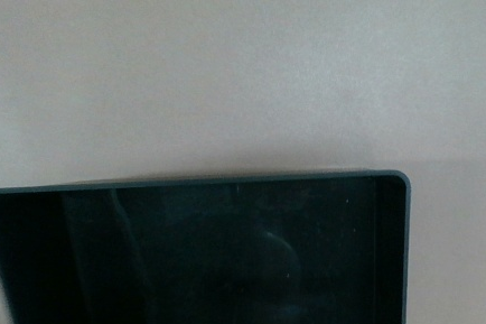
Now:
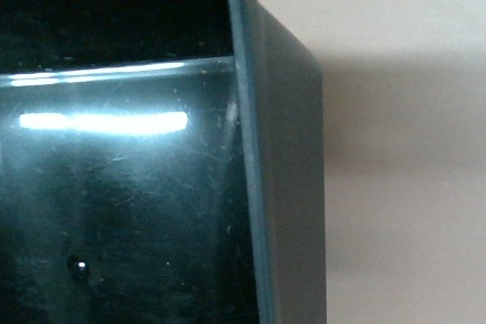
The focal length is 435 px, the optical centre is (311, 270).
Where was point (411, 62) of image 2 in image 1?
[265, 168]
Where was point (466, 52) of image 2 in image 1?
[295, 158]
